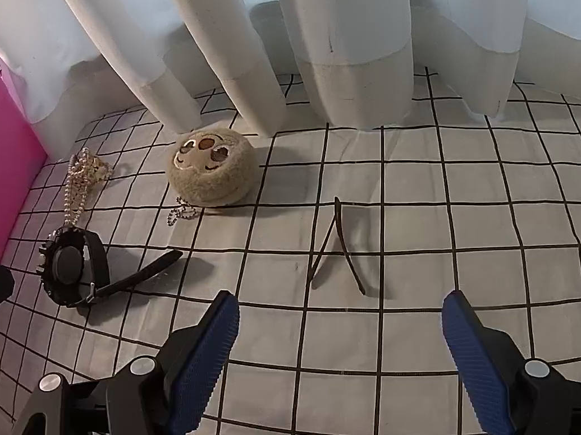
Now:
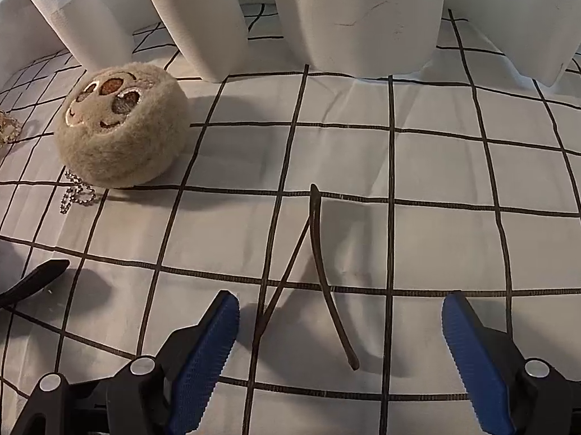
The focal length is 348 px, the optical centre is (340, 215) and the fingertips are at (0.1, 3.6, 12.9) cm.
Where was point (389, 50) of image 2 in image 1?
[378, 111]
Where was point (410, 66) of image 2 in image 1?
[393, 118]
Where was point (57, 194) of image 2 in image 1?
[162, 214]
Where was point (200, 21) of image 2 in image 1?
[257, 100]
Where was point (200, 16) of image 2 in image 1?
[257, 97]
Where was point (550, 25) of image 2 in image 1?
[485, 77]
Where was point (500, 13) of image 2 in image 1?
[456, 69]
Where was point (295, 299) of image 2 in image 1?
[329, 260]
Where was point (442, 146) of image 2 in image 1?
[414, 168]
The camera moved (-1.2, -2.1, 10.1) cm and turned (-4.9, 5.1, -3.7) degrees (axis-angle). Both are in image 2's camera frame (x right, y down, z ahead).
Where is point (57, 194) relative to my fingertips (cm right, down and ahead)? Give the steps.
Same point in image 1: (162, 214)
Lens distortion: too large to triangulate
Depth ≈ 14.7 cm
Right of the camera ≈ -16.0 cm
Down from the camera ≈ -1.2 cm
Offset = (right, down, depth) - fingertips = (-16.0, -1.2, 14.7) - (0.1, 3.6, 12.9) = (-16.1, -4.8, 1.8) cm
Between the fingers? no
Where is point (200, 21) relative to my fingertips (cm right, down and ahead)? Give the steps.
Same point in image 1: (257, 100)
Lens distortion: too large to triangulate
Depth ≈ 14.4 cm
Right of the camera ≈ -7.1 cm
Down from the camera ≈ -9.8 cm
Offset = (right, down, depth) - fingertips = (-7.1, -9.8, 14.4) - (0.1, 3.6, 12.9) = (-7.2, -13.4, 1.5) cm
Between the fingers? no
